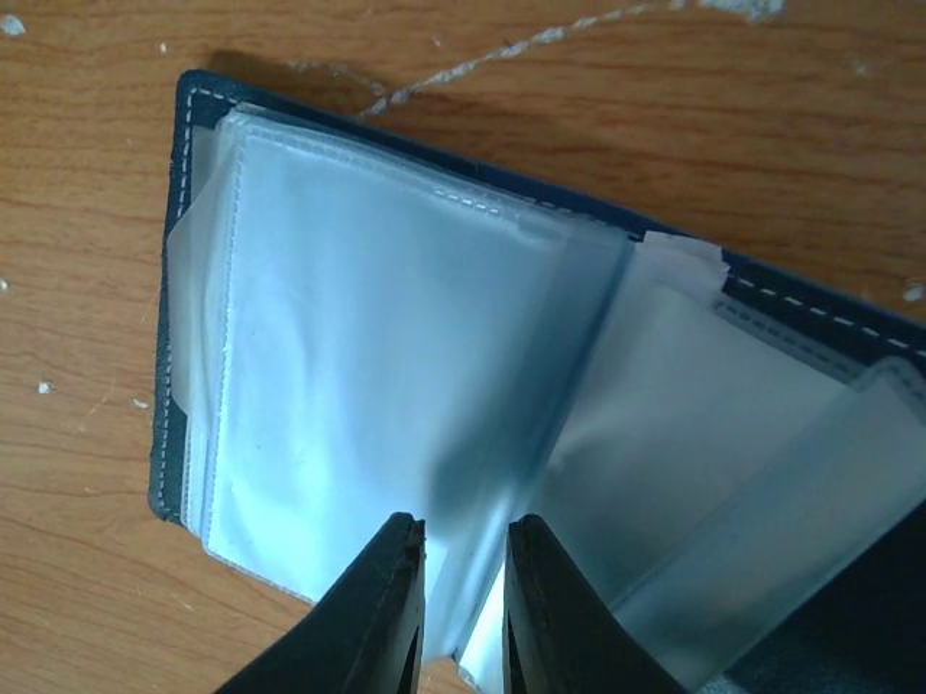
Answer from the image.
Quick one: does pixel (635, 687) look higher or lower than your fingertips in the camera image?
Lower

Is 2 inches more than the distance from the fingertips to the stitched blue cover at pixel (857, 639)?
No

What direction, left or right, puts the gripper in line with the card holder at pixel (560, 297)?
Right

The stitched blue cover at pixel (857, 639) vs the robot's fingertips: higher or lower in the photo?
Lower

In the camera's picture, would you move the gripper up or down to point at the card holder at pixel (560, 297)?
Up

